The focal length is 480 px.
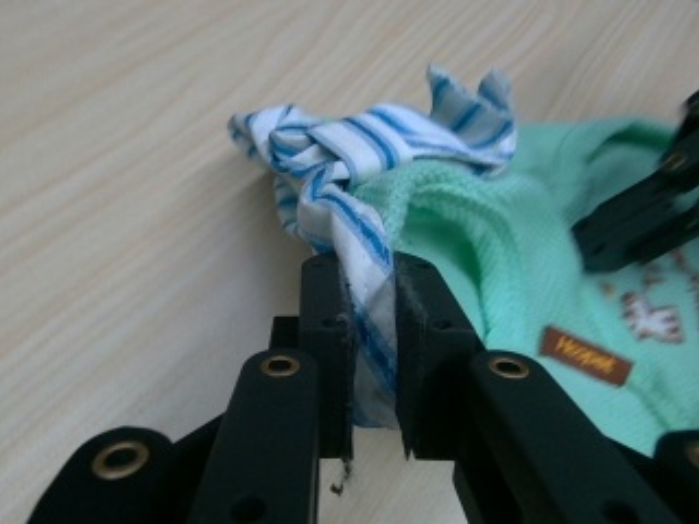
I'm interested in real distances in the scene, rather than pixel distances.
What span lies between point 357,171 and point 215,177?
10.4 centimetres

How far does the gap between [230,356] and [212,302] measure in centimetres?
2.3

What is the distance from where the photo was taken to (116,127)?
214 millimetres

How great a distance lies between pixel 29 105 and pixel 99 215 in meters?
0.08

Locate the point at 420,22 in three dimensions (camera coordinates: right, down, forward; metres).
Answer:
(0.042, -0.143, 0.285)

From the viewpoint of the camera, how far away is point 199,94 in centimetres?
23.1

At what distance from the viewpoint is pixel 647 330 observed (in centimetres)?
19.0

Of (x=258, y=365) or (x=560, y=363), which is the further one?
(x=560, y=363)

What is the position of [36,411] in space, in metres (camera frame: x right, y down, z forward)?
(-0.103, 0.049, 0.149)

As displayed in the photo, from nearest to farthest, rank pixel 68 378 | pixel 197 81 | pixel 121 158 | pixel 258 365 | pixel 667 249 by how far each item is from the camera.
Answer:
1. pixel 258 365
2. pixel 68 378
3. pixel 667 249
4. pixel 121 158
5. pixel 197 81

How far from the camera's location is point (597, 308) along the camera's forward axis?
18.8 cm

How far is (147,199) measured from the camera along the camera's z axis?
19.6cm

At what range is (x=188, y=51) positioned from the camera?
0.25m

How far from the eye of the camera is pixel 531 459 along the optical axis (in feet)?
0.18

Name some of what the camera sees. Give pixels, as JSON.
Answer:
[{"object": "garment", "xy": [516, 241]}, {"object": "striped cloth", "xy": [374, 143]}]

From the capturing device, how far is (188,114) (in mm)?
224

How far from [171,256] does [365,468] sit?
4.21 inches

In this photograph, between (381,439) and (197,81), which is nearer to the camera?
(381,439)
